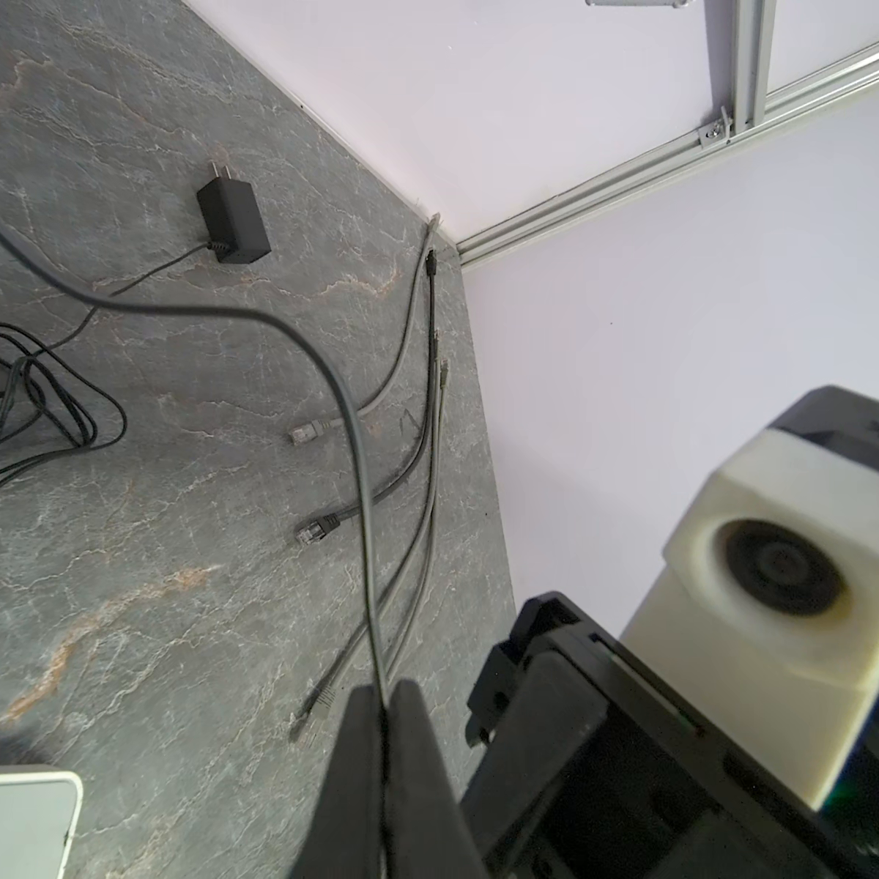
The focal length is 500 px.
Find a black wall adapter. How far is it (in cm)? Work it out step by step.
Location: (240, 242)
Endpoints: (207, 227), (259, 211)
Span in the image = √((259 − 207)² + (227 − 211)²) = 54 px
Actual span ≈ 4.0 cm
Depth = focal length × actual span / span in the image = 500 × 4.0 / 54 = 37.0 cm
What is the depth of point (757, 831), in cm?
10.5
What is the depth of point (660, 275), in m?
0.703
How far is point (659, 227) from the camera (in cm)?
70.7
